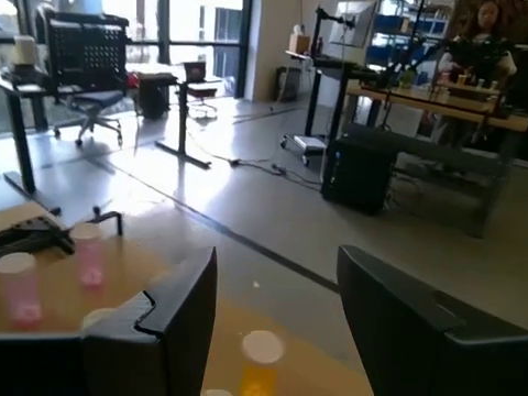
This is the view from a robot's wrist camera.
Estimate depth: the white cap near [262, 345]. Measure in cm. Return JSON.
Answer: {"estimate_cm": 23.6}
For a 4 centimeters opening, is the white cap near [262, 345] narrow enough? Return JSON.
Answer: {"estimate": true}
